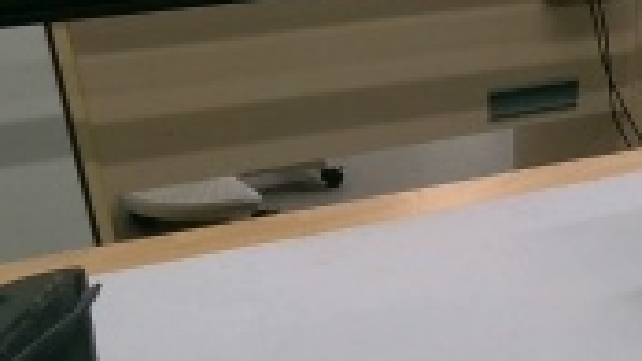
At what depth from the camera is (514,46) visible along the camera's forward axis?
1.609 m

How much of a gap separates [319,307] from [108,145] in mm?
1164

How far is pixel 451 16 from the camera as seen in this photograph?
1.557m

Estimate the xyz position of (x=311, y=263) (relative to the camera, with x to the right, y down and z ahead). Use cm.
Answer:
(-0.4, 4.7, 44.8)

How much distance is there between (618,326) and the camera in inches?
13.79

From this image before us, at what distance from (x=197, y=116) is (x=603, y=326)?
48.30 inches

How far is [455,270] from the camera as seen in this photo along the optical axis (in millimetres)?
421

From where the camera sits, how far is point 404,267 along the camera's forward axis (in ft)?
1.411

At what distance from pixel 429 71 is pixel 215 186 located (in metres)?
0.750

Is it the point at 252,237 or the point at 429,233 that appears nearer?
the point at 429,233

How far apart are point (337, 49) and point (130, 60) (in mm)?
371

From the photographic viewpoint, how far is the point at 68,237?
1.478 metres

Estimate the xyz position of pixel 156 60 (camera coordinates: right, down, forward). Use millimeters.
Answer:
(-283, -207, 1460)

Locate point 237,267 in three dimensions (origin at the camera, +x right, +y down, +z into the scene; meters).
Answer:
(-0.045, 0.049, 0.451)

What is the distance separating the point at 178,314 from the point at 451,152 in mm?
2063

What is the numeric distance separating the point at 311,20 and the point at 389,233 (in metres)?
1.076

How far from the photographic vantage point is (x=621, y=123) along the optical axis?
5.634ft

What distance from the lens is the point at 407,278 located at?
417mm

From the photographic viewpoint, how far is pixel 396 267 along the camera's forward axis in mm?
431
